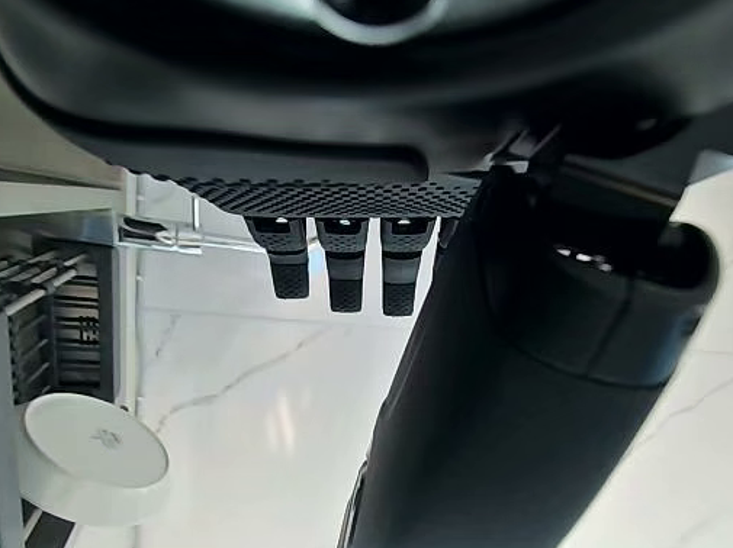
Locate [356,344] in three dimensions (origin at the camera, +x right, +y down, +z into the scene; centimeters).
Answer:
(-1.9, 14.6, 88.7)

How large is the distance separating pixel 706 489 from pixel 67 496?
4.249 feet

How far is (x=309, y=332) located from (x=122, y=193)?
0.401m

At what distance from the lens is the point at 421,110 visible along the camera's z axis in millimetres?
58

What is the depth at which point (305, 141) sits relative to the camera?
0.064 meters

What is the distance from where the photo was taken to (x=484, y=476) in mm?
70

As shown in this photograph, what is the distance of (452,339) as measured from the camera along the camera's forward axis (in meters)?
0.067

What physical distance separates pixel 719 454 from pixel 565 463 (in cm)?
129.3

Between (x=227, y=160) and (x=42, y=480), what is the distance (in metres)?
0.445

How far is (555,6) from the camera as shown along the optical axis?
0.158 ft

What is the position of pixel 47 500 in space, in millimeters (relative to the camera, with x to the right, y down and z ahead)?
(-273, 195, 372)

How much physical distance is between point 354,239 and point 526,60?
0.380 ft

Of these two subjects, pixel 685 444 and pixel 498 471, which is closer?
pixel 498 471

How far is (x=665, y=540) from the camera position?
1.011m

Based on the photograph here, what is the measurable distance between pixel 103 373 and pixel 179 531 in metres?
0.468

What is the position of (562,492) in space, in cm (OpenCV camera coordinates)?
(3.2, 3.6, 6.9)

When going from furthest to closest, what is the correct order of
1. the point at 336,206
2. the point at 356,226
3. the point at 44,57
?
the point at 356,226 > the point at 336,206 > the point at 44,57

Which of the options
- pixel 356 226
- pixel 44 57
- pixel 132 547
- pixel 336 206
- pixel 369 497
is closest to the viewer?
pixel 44 57

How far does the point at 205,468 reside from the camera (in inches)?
33.62

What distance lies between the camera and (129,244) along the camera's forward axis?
0.606 m

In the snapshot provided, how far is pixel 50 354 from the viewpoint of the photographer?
564mm

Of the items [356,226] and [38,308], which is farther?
[38,308]

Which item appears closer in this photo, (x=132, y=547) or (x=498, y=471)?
(x=498, y=471)
